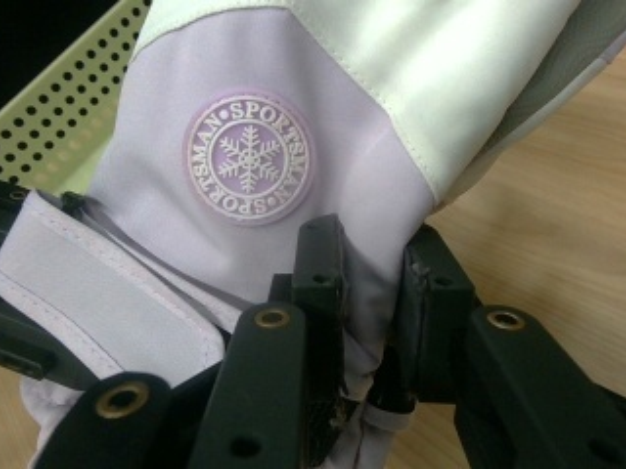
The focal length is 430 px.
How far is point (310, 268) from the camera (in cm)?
7.8
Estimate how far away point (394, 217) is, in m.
0.09
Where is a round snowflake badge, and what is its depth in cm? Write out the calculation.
Pixel: (249, 159)
Edges: (221, 103), (276, 213)
Size in the image = sqrt((276 - 221)**2 + (213 - 103)**2) = 123 px
Real size ~ 2.6 cm
Distance from the camera = focal length * real size / size in the image = 430 * 2.6 / 123 = 9.1 cm
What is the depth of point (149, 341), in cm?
9.5
